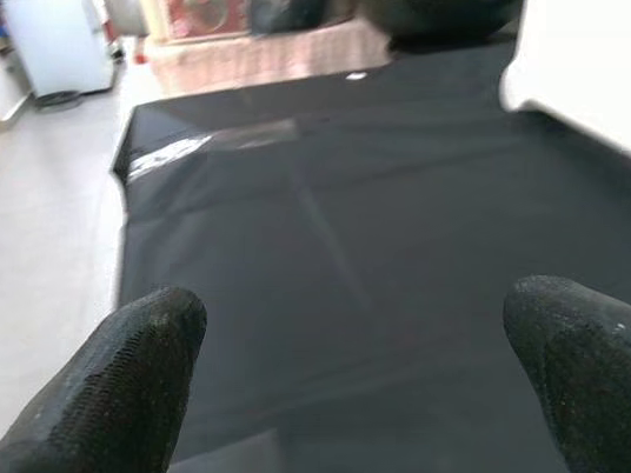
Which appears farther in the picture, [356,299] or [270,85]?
[270,85]

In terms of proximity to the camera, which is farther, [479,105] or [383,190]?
[479,105]

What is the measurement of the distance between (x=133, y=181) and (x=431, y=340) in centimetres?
32.4

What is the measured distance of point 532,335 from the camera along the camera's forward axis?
0.088 meters

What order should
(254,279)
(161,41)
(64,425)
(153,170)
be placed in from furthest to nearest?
(161,41) > (153,170) > (254,279) > (64,425)

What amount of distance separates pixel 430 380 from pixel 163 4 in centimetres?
110.1

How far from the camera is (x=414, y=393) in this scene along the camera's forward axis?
21.9 centimetres

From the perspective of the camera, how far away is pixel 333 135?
0.510 m

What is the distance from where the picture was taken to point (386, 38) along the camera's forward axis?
0.986 metres

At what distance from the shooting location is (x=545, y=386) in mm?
84

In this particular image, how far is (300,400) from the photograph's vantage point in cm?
22.1

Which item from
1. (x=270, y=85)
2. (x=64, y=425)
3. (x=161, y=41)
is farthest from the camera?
(x=161, y=41)

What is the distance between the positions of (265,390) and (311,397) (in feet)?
0.074

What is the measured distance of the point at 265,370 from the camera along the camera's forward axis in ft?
0.788

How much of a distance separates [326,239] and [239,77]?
36.34 inches

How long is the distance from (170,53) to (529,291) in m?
1.148

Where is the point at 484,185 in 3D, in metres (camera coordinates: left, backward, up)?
(-0.138, -0.391, 0.041)

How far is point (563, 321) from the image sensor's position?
0.263 feet

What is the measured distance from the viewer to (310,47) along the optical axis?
1.168 m

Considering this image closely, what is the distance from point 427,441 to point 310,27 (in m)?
1.116

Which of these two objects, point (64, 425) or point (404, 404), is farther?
point (404, 404)

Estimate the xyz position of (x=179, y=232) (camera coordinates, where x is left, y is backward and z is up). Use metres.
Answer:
(0.101, -0.367, 0.003)

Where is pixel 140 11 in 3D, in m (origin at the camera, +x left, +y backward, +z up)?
(0.400, -1.130, 0.517)
